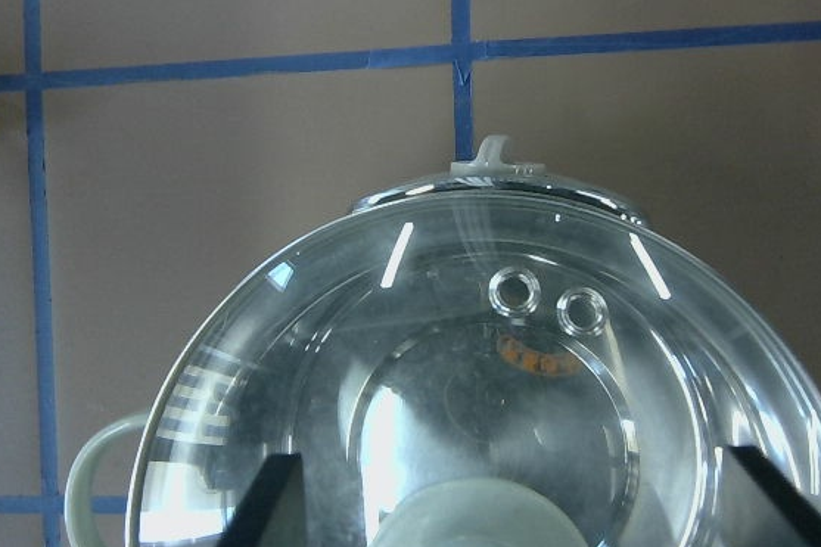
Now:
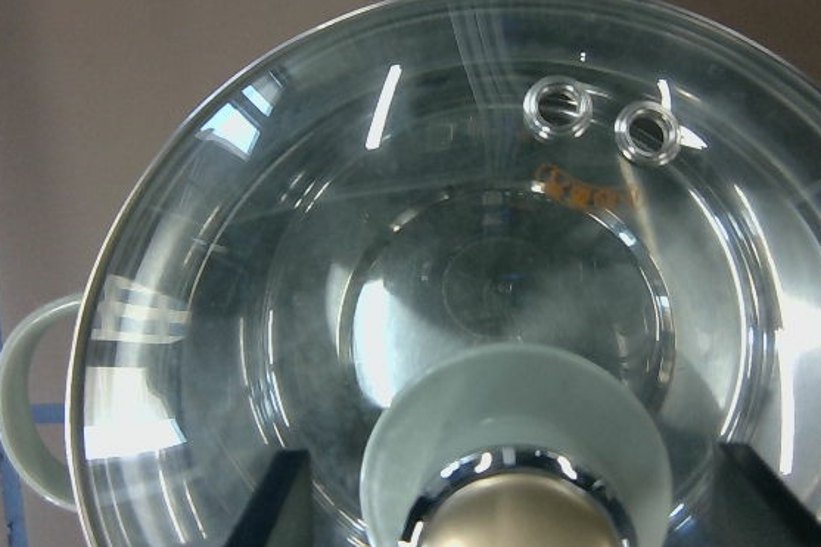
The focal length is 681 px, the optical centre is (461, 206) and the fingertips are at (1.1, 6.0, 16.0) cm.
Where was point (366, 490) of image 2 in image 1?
out of view
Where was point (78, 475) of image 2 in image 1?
out of view
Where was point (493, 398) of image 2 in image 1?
[464, 521]
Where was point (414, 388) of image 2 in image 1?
[401, 509]
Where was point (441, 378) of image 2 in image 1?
[416, 501]
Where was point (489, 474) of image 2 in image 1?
out of view
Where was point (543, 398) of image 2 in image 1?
[506, 526]
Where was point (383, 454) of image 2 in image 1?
out of view
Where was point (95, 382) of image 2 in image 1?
[152, 474]
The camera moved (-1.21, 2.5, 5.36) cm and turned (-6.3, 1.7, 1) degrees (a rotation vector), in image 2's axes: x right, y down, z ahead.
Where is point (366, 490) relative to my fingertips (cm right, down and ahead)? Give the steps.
Same point in image 1: out of view, so can't triangulate
Estimated depth ≈ 15.0 cm
Right of the camera = (x - centre x) · depth / focal length = (366 - 461) · 15.0 / 681 = -2.1 cm
Down from the camera = (y - centre y) · depth / focal length = (490 - 206) · 15.0 / 681 = 6.3 cm
Offset = (right, down, depth) - fingertips = (-2.1, 6.3, 15.0) - (1.1, 6.0, 16.0) = (-3.2, 0.3, -1.0) cm
Between the fingers? maybe
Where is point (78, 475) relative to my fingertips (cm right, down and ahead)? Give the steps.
Same point in image 1: out of view, so can't triangulate
Estimated depth ≈ 18.6 cm
Right of the camera = (x - centre x) · depth / focal length = (78 - 461) · 18.6 / 681 = -10.5 cm
Down from the camera = (y - centre y) · depth / focal length = (475 - 206) · 18.6 / 681 = 7.3 cm
Offset = (right, down, depth) - fingertips = (-10.5, 7.3, 18.6) - (1.1, 6.0, 16.0) = (-11.6, 1.3, 2.6) cm
Between the fingers? no
